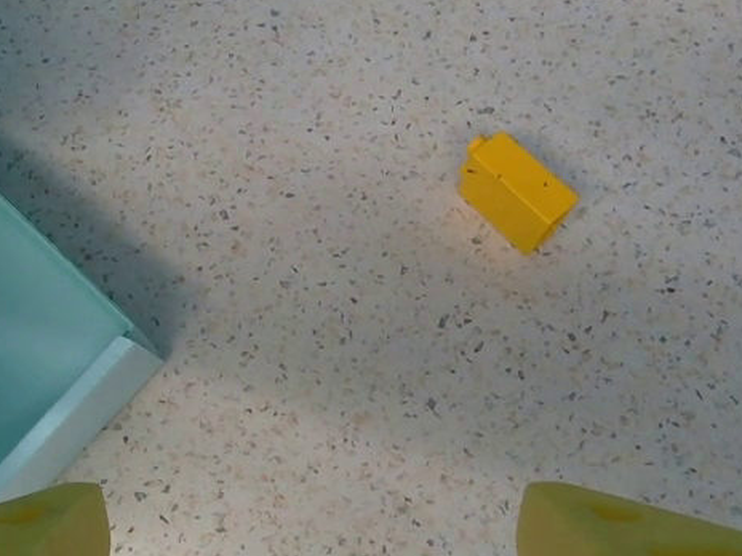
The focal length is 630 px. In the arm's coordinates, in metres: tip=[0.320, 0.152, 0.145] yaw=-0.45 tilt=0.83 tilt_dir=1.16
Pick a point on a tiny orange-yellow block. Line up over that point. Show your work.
Tiny orange-yellow block: pixel (504, 182)
Where the gripper would land: (331, 520)
Error right in the picture ≈ 0.065 m
Error up in the picture ≈ 0.111 m
Picture right, in the arm's axes = (cos(yaw), sin(yaw)) = (cos(-0.45), sin(-0.45)) = (0.900, -0.435)
Picture up, in the arm's axes = (-sin(yaw), cos(yaw)) = (0.435, 0.900)
Move = error right * picture right + error up * picture up = 0.065 * (0.900, -0.435) + 0.111 * (0.435, 0.900) = (0.107, 0.072) m
Goal = tip + move = (0.320, 0.152) + (0.107, 0.072) = (0.427, 0.224) m
Distance to move = sqrt(0.107^2 + 0.072^2) = 0.129 m
Lined up already (within 0.02 m)? 0.129 >= 0.02, so no
